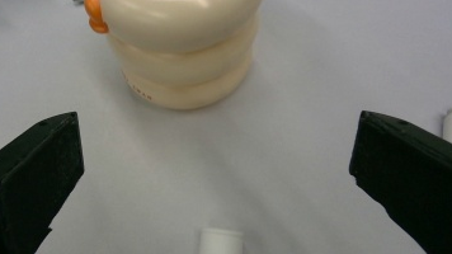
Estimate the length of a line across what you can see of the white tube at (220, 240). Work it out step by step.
True span ≈ 2.6 cm
Endpoints: (199, 240), (243, 240)
Span in pixels = 243 - 199 = 44 px
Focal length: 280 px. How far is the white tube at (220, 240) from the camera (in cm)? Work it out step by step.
Distance from the camera = focal length × true span / span in pixels = 280 × 2.6 / 44 = 16.5 cm
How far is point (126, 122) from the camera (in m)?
0.208
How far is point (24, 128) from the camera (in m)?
0.211
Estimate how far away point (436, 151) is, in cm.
6.5
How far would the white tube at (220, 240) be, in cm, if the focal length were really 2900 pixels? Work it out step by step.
Distance from the camera = focal length × true span / span in pixels = 2900 × 2.6 / 44 = 171.4 cm
